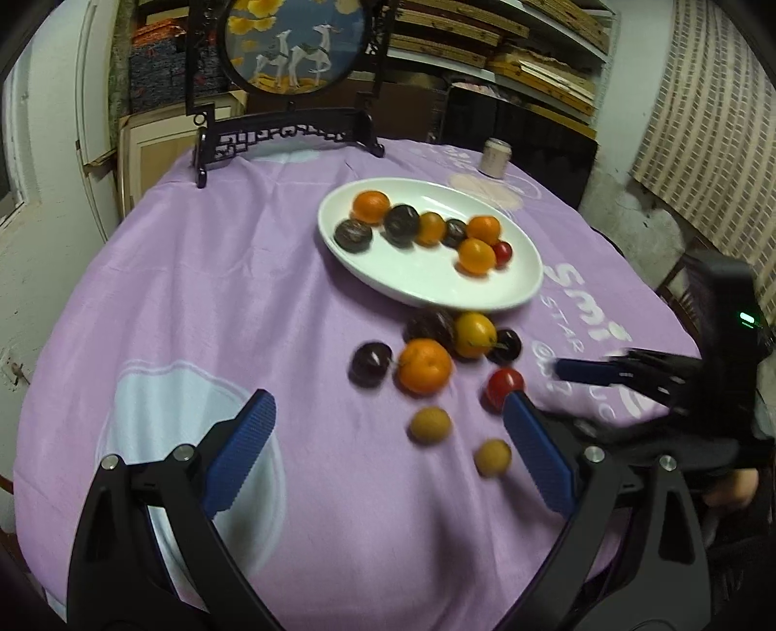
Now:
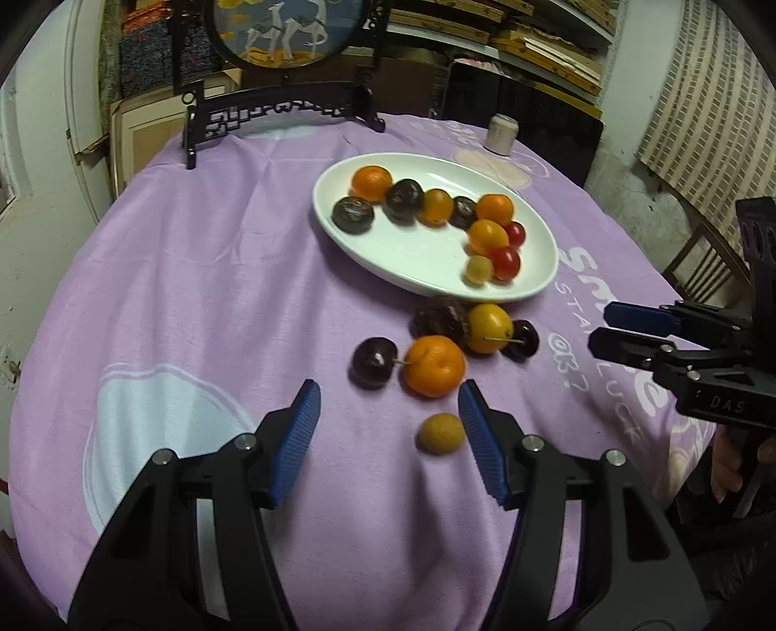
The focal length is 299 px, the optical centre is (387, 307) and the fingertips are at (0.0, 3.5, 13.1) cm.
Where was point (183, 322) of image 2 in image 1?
[198, 326]
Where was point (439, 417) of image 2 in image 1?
[427, 411]
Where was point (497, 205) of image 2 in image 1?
[485, 225]
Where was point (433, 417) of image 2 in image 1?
[422, 411]
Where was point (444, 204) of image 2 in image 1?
[437, 226]
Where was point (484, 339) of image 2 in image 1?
[469, 344]
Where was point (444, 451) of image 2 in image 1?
[433, 441]
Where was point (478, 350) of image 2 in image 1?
[466, 355]
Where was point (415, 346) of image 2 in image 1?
[407, 349]
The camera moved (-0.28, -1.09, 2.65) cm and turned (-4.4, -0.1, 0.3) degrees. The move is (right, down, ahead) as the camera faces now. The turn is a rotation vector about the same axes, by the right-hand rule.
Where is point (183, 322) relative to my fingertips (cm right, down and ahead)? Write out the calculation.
Same point in image 1: (198, 326)
Lens distortion: significant, but it mostly cancels in the depth
Without the rotation = (198, 326) rotated by (4.4, 0.1, -0.3) degrees = (199, 304)
Parallax in y = 304 - 322 = -18 px
Pixels from centre = 304 - 307 = -3 px
Depth = (focal length * move down - pixels from centre * move ahead) / parallax = (299 * (-1.09) - (-3) * 2.65) / (-18) = (-325.91 - (-7.95)) / (-18) = -317.96 / (-18) = 17.7 cm
Right of the camera: about -14.7 cm
Down from the camera: about 1.1 cm
Offset = (right, down, depth) - fingertips = (-14.7, 1.1, 17.7) - (0.0, 3.5, 13.1) = (-14.7, -2.4, 4.6) cm
Between the fingers? no
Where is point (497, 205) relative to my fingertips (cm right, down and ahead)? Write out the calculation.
Same point in image 1: (485, 225)
Lens distortion: small
Without the rotation = (485, 225) rotated by (4.4, 0.1, -0.3) degrees = (488, 199)
Parallax in x = 488 - 497 = -9 px, too small to triangulate
Estimated depth: about 27.1 cm
Right of the camera: about 10.9 cm
Down from the camera: about -10.2 cm
Offset = (right, down, depth) - fingertips = (10.9, -10.2, 27.1) - (0.0, 3.5, 13.1) = (10.9, -13.7, 14.0) cm
Between the fingers? no
